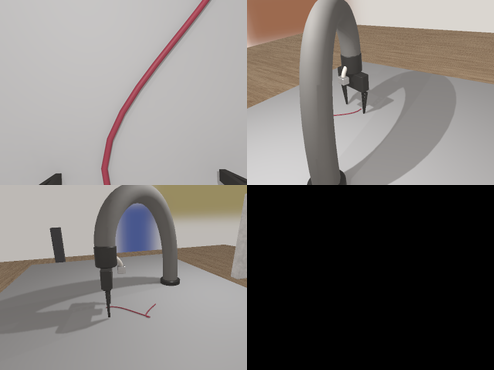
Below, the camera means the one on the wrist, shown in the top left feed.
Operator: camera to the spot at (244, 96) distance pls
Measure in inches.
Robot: 5.0 inches, roughly.
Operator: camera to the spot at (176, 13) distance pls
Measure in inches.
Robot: 5.0 inches, roughly.
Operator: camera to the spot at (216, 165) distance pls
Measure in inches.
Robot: 4.9 inches, roughly.
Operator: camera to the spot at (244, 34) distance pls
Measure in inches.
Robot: 5.1 inches, roughly.
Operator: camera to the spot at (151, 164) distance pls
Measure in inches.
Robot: 4.8 inches, roughly.
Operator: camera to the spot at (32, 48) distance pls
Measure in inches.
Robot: 4.8 inches, roughly.
